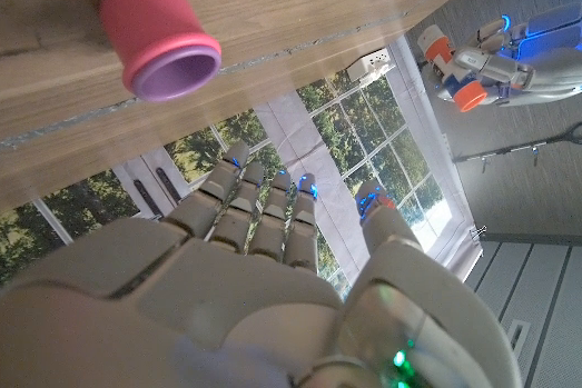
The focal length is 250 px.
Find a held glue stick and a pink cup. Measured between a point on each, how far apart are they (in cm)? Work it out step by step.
Held glue stick: pixel (469, 92), depth: about 27.1 cm
Pink cup: pixel (155, 49), depth: about 14.7 cm
Difference in the image plane: about 26.8 cm
Depth difference = 27.1 - 14.7 = 12.4 cm
Straight-line distance = sqrt(difference in the image plane^2 + depth difference^2) = sqrt(26.8^2 + 12.4^2) = 29.5 cm
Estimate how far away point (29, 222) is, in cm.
42.6
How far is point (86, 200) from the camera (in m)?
0.465
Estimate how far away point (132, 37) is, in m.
0.150
